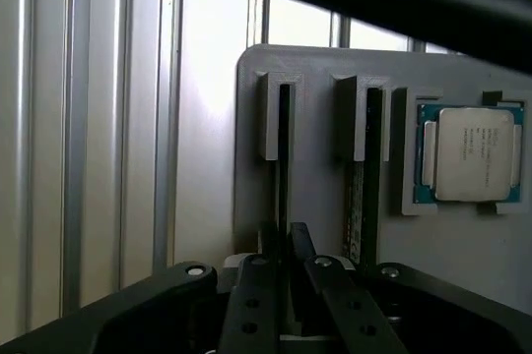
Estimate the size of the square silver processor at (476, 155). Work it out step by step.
Real size ≈ 4.2 cm
Opposite edges: (476, 108), (476, 201)
Apparent size = 201 - 108 = 93 px
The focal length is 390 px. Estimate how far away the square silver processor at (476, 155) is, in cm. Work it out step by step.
Distance from the camera = focal length * real size / apparent size = 390 * 4.2 / 93 = 17.6 cm
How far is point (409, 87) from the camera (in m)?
0.17
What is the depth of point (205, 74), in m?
0.18
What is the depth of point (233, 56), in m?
0.18
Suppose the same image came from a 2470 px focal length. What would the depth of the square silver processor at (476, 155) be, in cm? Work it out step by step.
Distance from the camera = focal length * real size / apparent size = 2470 * 4.2 / 93 = 111.5 cm
